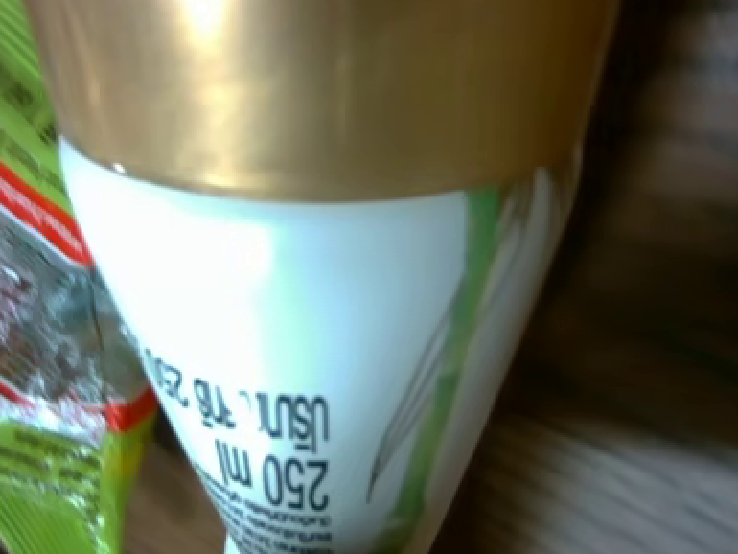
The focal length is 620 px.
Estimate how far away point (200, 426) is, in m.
0.06
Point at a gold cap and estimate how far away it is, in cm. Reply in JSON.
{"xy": [309, 91], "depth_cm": 4.7}
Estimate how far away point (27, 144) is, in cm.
10.9
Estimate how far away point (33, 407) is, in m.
0.16
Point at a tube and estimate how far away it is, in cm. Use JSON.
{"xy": [321, 129], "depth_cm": 4.8}
